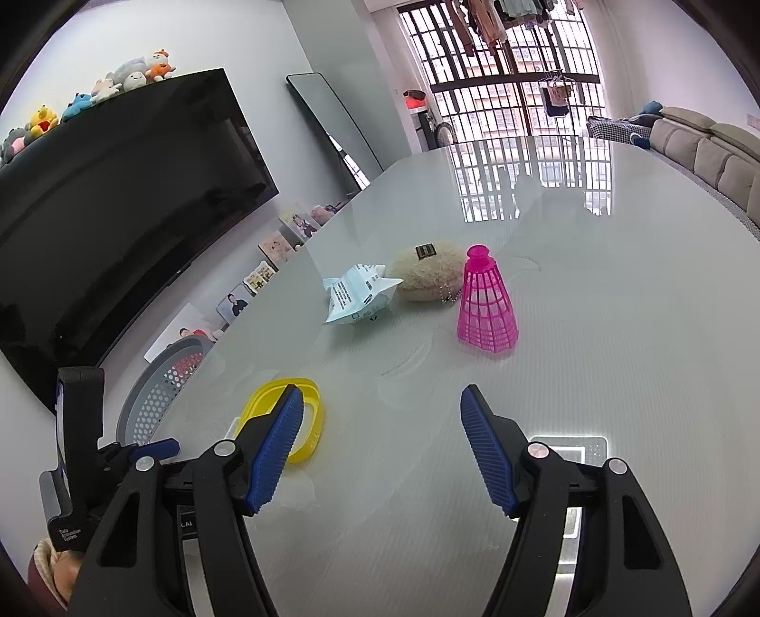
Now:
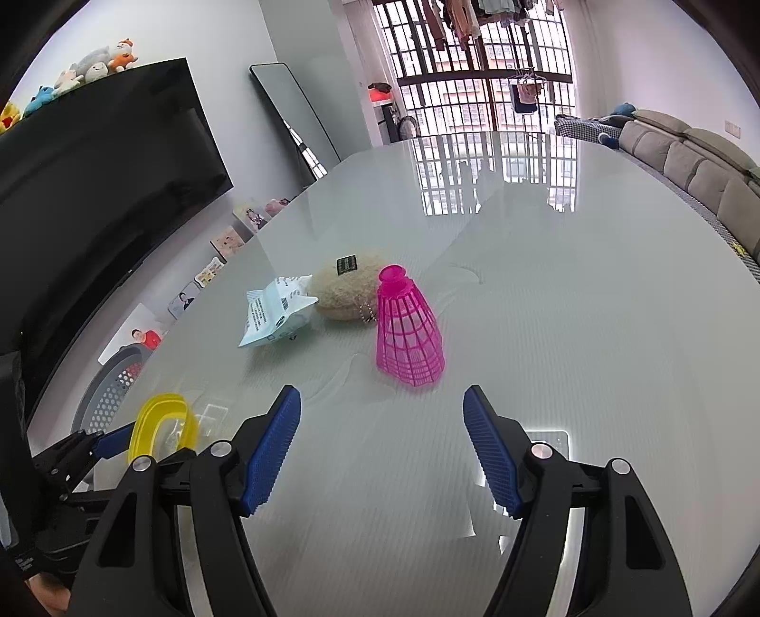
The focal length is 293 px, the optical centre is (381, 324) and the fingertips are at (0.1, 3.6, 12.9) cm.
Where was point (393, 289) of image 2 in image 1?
[479, 264]
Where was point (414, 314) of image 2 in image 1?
[496, 286]
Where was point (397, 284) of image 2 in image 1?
[483, 260]
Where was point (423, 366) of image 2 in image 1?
[503, 333]
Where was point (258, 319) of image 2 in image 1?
[343, 299]
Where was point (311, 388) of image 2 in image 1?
[394, 361]
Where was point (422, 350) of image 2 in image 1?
[502, 319]
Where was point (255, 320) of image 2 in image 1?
[340, 300]
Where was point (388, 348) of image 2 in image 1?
[472, 318]
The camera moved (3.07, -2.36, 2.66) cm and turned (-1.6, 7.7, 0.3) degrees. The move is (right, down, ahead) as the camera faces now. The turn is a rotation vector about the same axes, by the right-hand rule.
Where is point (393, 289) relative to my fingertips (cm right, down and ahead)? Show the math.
In image 1: (479, 264)
Lens distortion: too large to triangulate
Estimated depth ≈ 15.8 cm
Right of the camera = (x - centre x) · depth / focal length = (393 - 381) · 15.8 / 293 = 0.6 cm
Down from the camera = (y - centre y) · depth / focal length = (289 - 324) · 15.8 / 293 = -1.9 cm
From the fingertips = (right, down, depth) - fingertips = (0.6, -1.9, 15.8) - (0.1, 3.6, 12.9) = (0.5, -5.5, 2.9) cm
Would closing now pinch that exact spot? no
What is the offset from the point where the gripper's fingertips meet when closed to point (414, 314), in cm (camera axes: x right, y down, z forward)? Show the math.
In image 1: (496, 286)
Lens distortion: too large to triangulate
Estimated depth ≈ 16.3 cm
Right of the camera = (x - centre x) · depth / focal length = (414 - 381) · 16.3 / 293 = 1.8 cm
Down from the camera = (y - centre y) · depth / focal length = (314 - 324) · 16.3 / 293 = -0.6 cm
From the fingertips = (right, down, depth) - fingertips = (1.8, -0.6, 16.3) - (0.1, 3.6, 12.9) = (1.7, -4.2, 3.4) cm
Would closing now pinch that exact spot? no
